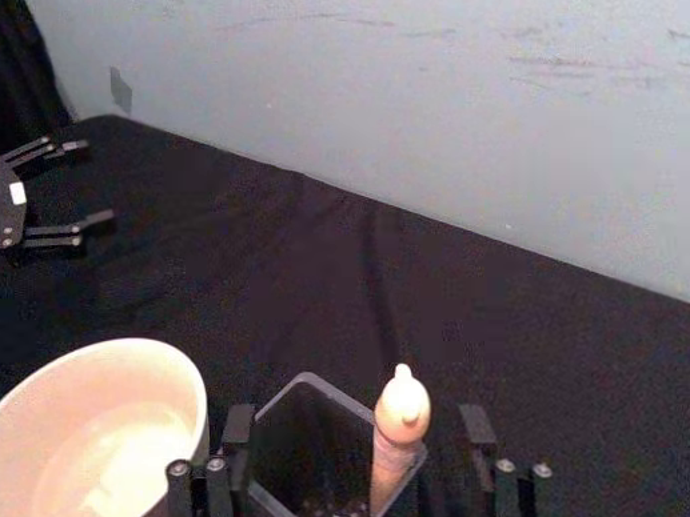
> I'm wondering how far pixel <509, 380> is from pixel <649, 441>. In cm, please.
8.5 cm.
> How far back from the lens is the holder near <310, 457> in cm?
24.2 cm.
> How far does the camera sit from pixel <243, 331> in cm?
41.4 cm.
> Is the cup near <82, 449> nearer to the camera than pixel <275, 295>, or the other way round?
The cup near <82, 449>.
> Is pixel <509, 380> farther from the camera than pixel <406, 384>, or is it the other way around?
Pixel <509, 380>.
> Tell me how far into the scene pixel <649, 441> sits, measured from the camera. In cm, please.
30.7 cm.
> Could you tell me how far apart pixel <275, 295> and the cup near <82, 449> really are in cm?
18.3 cm.
